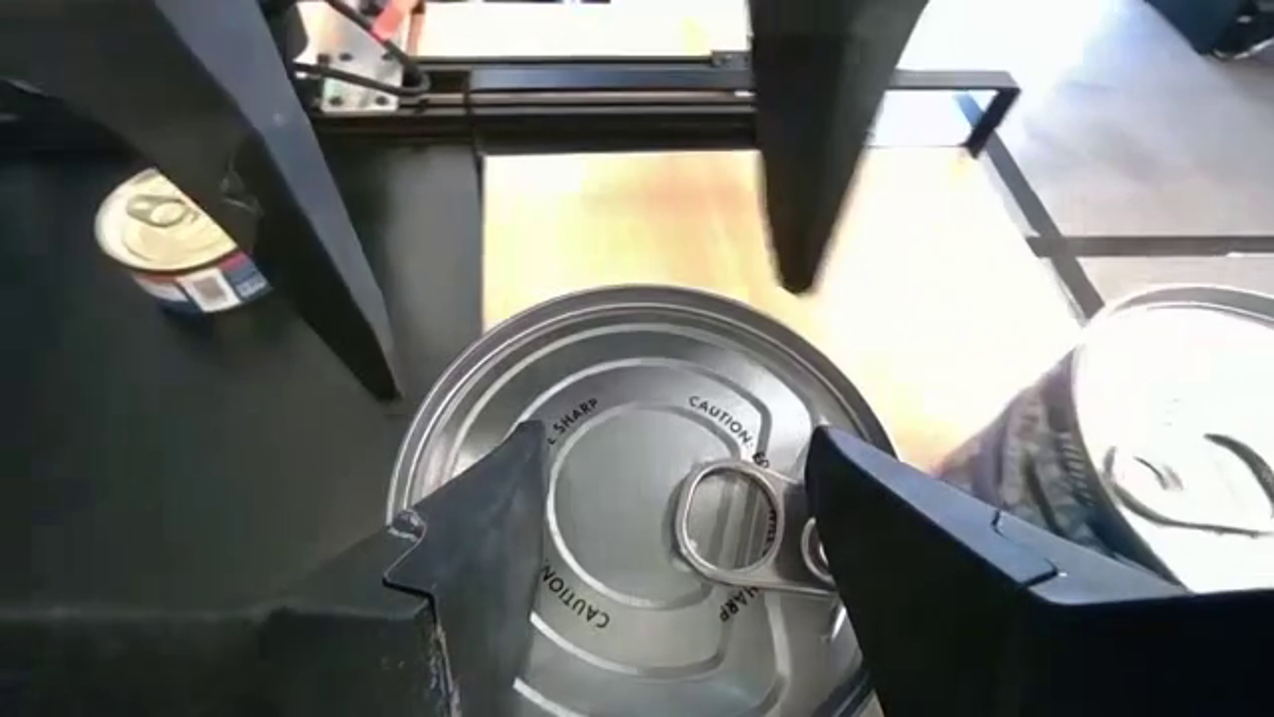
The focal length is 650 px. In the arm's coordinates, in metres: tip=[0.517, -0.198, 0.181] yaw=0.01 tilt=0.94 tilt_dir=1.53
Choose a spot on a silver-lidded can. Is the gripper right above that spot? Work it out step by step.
Silver-lidded can: at (188, 265)
Where the gripper would land: (699, 467)
Offset right in the picture: about -0.206 m
Offset up in the picture: about 0.149 m
Picture right, in the arm's axes = (cos(yaw), sin(yaw)) = (cos(0.01), sin(0.01)) = (1.000, 0.010)
Picture up, in the arm's axes = (-sin(yaw), cos(yaw)) = (-0.010, 1.000)
Move = offset right * picture right + offset up * picture up = -0.206 * (1.000, 0.010) + 0.149 * (-0.010, 1.000) = (-0.207, 0.147) m
Target = tip + move = (0.517, -0.198) + (-0.207, 0.147) = (0.310, -0.051) m
Distance to move = sqrt((-0.207)^2 + 0.147^2) = 0.254 m
Lined up (within 0.02 m)? 0.254 >= 0.02, so no
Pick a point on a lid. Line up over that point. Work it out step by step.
Lid: at (669, 385)
Where the gripper would land: (699, 467)
Offset right in the picture: about -0.004 m
Offset up in the picture: about 0.016 m
Picture right, in the arm's axes = (cos(yaw), sin(yaw)) = (cos(0.01), sin(0.01)) = (1.000, 0.010)
Picture up, in the arm's axes = (-sin(yaw), cos(yaw)) = (-0.010, 1.000)
Move = offset right * picture right + offset up * picture up = -0.004 * (1.000, 0.010) + 0.016 * (-0.010, 1.000) = (-0.004, 0.016) m
Target = tip + move = (0.517, -0.198) + (-0.004, 0.016) = (0.513, -0.182) m
Distance to move = sqrt((-0.004)^2 + 0.016^2) = 0.016 m
Lined up before moving (within 0.02 m)? 0.016 < 0.02, so yes
